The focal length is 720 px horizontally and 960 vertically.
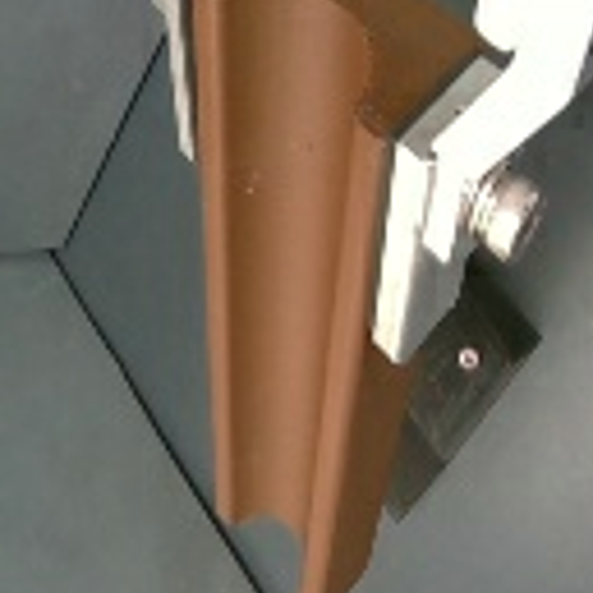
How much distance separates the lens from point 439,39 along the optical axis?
121mm

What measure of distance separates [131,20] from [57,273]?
164mm

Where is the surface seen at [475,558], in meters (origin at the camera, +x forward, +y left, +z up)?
(0.420, -0.106, -0.116)

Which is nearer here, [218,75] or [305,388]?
[218,75]

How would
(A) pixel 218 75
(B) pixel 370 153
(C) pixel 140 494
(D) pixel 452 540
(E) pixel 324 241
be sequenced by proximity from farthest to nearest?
(C) pixel 140 494 → (D) pixel 452 540 → (E) pixel 324 241 → (A) pixel 218 75 → (B) pixel 370 153

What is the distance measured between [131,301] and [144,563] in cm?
14.6

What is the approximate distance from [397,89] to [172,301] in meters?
0.42

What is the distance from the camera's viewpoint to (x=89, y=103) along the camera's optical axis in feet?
1.69

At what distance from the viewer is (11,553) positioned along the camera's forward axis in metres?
0.48

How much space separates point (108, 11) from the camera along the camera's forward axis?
491 millimetres

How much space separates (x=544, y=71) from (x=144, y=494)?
0.45 m

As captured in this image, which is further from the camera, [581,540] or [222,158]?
[581,540]

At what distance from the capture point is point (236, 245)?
0.16 m

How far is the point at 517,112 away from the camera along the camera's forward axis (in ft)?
0.32

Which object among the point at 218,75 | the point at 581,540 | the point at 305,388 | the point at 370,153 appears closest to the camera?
the point at 370,153

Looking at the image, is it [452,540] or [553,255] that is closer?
[553,255]

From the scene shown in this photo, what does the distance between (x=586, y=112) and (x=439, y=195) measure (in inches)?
12.24

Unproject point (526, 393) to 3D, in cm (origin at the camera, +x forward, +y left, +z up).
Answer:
(40.4, -12.9, -4.1)

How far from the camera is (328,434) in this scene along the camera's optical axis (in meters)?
0.15

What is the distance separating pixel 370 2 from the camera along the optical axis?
12.6 centimetres

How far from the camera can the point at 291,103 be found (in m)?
0.14

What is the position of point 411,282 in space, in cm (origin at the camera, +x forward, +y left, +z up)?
(12.0, -1.9, 0.2)
